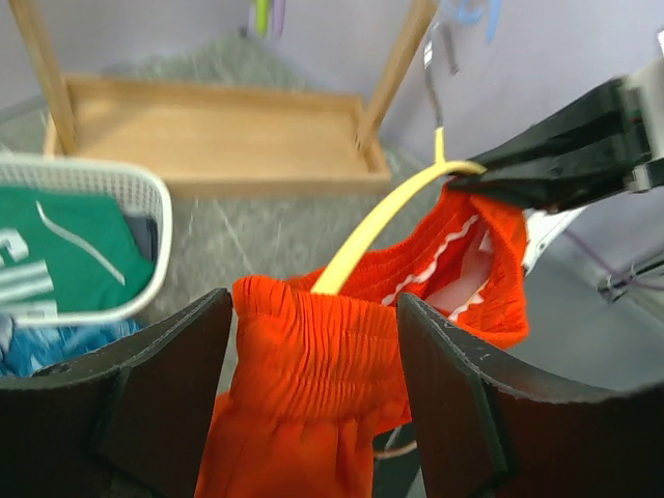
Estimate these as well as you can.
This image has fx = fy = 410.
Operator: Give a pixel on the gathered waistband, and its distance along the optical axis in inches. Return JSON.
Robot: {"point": [311, 363], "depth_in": 5.2}
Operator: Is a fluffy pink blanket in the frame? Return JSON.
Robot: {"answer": false}
